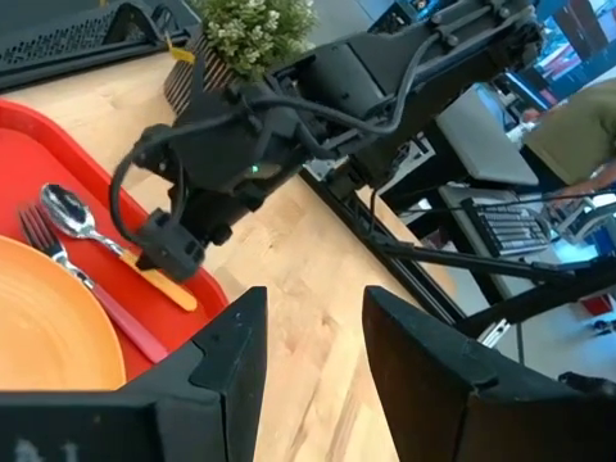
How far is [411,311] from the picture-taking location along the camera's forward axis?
90 mm

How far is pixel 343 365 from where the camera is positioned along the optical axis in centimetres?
57.7

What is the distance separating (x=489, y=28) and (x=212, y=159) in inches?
10.97

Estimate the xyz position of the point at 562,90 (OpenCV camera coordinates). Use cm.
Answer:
(80.7, -44.6, 137.4)

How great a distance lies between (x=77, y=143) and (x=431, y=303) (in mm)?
657

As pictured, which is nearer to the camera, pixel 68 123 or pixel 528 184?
pixel 68 123

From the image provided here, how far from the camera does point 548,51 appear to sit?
3.765 ft

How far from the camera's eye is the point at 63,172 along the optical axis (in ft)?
1.408

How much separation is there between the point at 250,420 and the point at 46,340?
331 mm

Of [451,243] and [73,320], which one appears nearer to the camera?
[73,320]

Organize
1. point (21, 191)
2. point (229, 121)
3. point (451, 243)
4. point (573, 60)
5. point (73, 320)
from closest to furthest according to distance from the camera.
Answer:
point (229, 121)
point (73, 320)
point (21, 191)
point (451, 243)
point (573, 60)

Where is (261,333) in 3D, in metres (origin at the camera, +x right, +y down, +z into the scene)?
(-0.010, 0.021, 0.087)

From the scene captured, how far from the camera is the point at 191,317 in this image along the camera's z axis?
448 mm

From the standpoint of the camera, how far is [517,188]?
51.48 inches

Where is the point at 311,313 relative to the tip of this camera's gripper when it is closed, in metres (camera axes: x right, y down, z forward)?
(0.001, 0.097, 0.477)

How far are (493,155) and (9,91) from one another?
44.96 inches

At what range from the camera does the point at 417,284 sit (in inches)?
31.73

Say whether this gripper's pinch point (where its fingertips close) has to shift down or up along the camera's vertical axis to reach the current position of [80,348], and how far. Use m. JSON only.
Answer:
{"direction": "down", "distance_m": 0.081}

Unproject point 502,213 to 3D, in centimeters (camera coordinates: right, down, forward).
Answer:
(51.1, -4.5, 113.4)

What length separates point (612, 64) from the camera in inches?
52.53

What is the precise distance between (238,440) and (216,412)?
19 mm

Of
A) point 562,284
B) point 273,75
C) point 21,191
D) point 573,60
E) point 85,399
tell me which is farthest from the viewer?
point 573,60

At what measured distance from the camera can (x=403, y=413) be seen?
82 mm

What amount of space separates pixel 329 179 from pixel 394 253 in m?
0.181

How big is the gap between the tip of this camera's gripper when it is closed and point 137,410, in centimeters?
7.8

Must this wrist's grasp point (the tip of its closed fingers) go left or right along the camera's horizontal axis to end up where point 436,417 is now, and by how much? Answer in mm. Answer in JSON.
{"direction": "right", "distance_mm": 19}

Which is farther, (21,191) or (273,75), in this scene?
(21,191)
